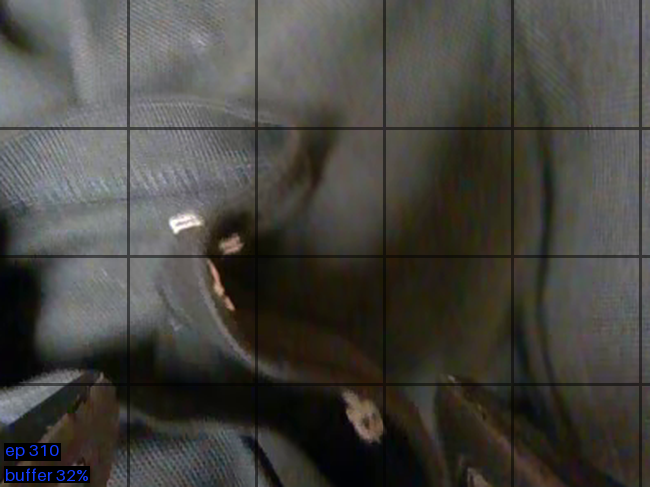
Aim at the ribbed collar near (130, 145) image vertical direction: up
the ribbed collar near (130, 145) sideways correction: left by 3.4 centimeters
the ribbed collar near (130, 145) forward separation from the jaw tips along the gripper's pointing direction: 4.8 centimeters
